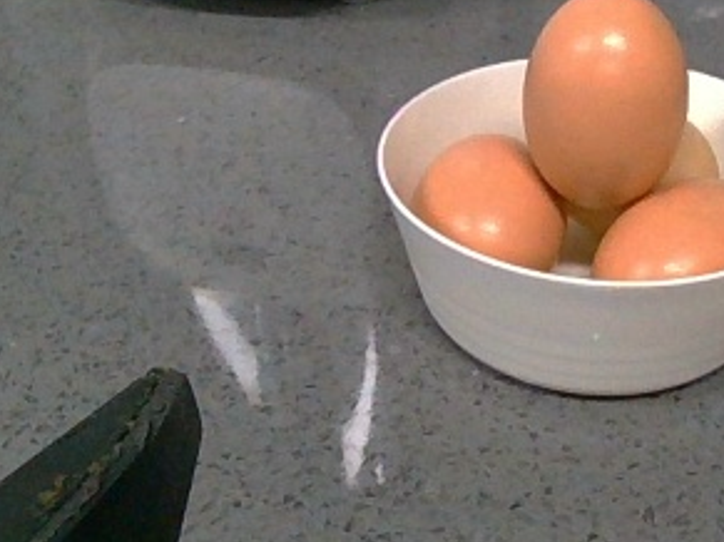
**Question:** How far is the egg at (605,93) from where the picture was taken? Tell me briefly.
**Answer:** Roughly 233 mm from the viewpoint.

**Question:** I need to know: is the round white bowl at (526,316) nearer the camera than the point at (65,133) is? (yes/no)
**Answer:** yes

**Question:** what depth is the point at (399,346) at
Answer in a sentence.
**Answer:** It's roughly 273 mm from the lens.

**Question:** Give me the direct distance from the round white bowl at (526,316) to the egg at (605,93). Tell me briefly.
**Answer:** Approximately 58 mm.

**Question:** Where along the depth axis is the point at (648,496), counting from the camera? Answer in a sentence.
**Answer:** It's about 225 mm away.

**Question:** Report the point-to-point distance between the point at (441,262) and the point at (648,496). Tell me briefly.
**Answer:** Best guess: 72 mm.

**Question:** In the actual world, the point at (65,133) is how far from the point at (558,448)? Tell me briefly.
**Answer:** approx 234 mm

